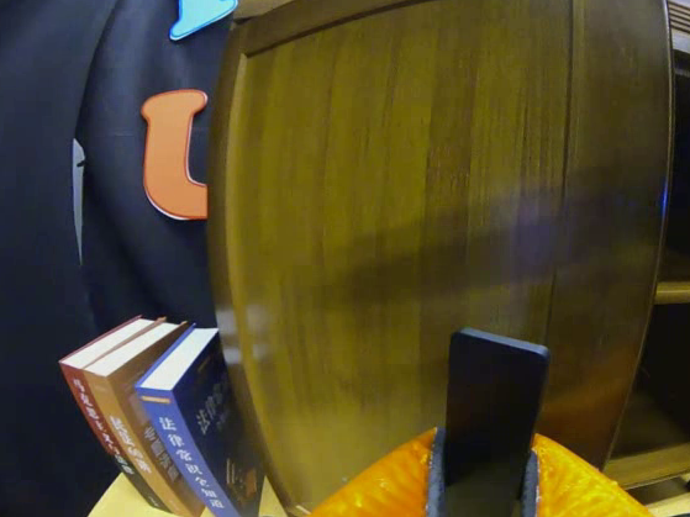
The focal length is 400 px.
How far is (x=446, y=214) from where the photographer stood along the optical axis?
0.157 m

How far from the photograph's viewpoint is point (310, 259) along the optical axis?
0.215 metres

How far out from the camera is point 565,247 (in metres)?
0.124

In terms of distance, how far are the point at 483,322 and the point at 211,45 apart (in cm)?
82.8

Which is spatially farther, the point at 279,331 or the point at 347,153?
the point at 279,331

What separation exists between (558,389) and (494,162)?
0.351ft

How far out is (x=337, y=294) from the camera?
0.678 feet

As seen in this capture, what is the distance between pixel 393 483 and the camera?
0.316ft

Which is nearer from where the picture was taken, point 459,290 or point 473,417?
point 473,417

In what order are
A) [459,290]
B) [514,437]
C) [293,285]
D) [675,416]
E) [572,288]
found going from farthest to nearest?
1. [675,416]
2. [293,285]
3. [459,290]
4. [572,288]
5. [514,437]

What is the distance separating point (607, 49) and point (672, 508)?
0.625 metres

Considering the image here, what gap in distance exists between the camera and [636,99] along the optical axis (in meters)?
0.093

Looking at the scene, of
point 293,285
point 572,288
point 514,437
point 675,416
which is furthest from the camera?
point 675,416

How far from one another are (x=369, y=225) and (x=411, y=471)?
0.122m

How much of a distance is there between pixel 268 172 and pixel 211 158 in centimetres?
6.1

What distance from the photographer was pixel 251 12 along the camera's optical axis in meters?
0.220

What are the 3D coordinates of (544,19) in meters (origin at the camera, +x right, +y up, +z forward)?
(0.063, 0.101, 0.106)

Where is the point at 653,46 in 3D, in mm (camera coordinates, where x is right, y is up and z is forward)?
(92, 83, 82)

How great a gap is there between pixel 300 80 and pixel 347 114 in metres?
0.044

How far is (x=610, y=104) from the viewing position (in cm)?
10.0

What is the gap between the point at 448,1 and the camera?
13.0cm

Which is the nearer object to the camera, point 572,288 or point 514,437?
point 514,437

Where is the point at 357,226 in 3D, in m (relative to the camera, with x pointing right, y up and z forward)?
(0.006, 0.017, 0.189)
